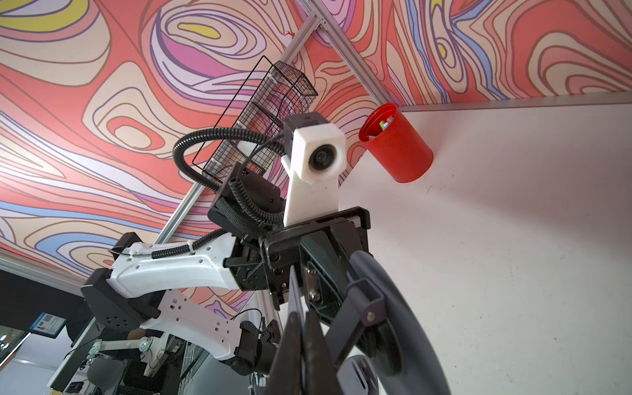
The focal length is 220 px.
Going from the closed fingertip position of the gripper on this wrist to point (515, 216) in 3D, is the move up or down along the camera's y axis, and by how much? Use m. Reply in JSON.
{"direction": "up", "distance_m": 0.022}

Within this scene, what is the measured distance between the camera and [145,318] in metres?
0.358

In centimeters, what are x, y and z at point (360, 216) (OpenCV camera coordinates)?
(5.3, 1.7, 21.0)

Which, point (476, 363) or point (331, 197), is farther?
point (476, 363)

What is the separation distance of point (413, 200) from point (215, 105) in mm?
590

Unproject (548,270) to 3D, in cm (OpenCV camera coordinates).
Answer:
(32.3, 9.0, 29.2)

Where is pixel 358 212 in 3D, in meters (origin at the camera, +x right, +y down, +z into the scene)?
(0.051, 0.014, 0.211)

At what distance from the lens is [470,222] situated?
0.395 m

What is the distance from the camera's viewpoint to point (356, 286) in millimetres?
120

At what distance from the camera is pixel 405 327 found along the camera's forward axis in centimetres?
10.1

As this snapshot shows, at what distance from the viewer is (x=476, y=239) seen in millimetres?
375

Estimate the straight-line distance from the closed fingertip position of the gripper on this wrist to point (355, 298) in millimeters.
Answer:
30

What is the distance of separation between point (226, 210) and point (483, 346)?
0.378 metres

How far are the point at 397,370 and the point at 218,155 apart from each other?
664mm

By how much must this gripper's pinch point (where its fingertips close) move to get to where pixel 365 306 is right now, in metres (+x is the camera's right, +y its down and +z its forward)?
(0.028, -0.002, 0.010)

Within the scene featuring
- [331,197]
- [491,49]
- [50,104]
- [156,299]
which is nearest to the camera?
[331,197]

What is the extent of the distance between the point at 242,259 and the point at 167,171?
1.687 ft

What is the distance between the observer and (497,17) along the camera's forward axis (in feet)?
1.278

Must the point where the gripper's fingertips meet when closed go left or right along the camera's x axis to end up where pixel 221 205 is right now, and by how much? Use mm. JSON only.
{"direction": "left", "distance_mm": 92}

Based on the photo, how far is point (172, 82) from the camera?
0.606 metres

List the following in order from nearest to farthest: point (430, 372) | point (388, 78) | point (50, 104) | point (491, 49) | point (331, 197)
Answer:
point (430, 372), point (331, 197), point (491, 49), point (50, 104), point (388, 78)

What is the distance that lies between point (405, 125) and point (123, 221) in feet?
2.679

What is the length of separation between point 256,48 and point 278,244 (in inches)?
26.01

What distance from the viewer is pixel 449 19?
44.9 cm

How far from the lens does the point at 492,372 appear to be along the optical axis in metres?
0.283

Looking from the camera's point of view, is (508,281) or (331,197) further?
(508,281)

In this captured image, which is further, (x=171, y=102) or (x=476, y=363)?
(x=171, y=102)
